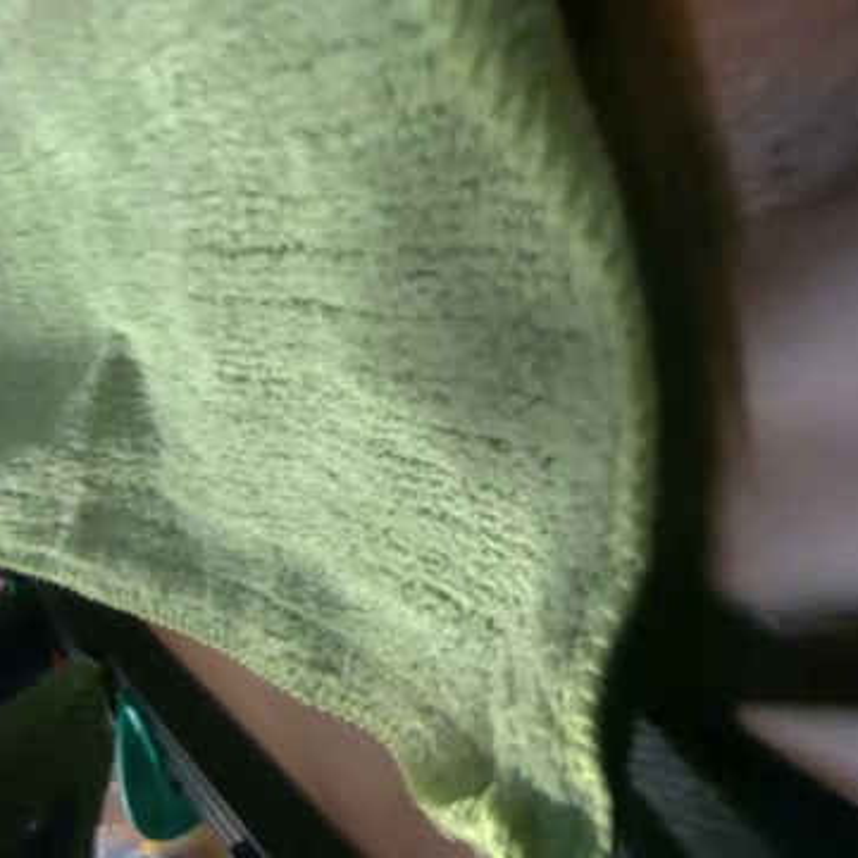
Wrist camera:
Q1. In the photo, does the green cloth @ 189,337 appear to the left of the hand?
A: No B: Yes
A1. B: Yes

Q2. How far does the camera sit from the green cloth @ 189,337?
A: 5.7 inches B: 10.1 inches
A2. A: 5.7 inches

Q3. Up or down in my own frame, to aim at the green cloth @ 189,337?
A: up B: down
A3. A: up

